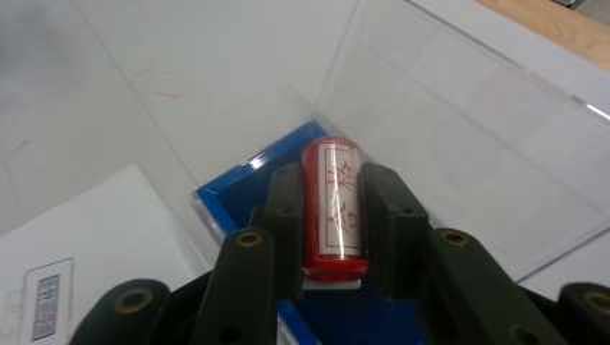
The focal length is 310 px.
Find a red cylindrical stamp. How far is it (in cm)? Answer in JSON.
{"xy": [335, 262], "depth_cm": 8.3}
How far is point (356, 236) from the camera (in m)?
0.09
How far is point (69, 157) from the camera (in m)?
0.20
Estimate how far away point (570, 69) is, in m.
0.24
